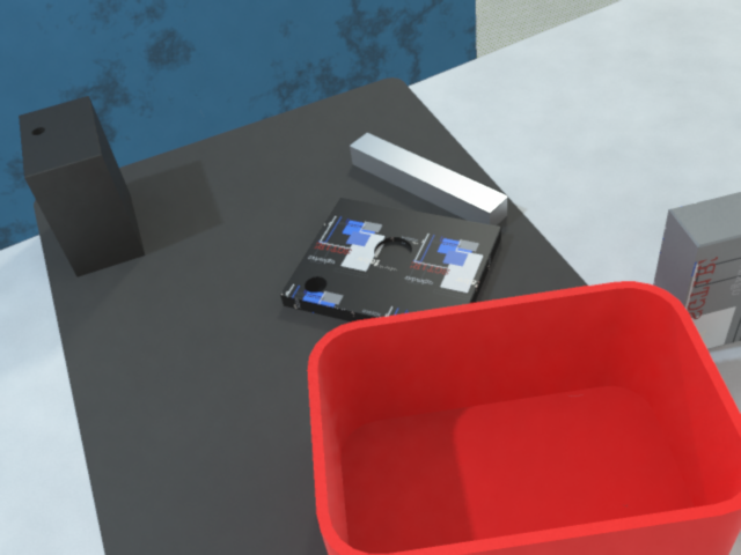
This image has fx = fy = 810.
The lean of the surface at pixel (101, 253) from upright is 0 degrees.
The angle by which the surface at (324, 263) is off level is 0 degrees.
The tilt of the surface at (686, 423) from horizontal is 90 degrees.
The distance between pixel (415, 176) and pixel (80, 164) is 7 inches.
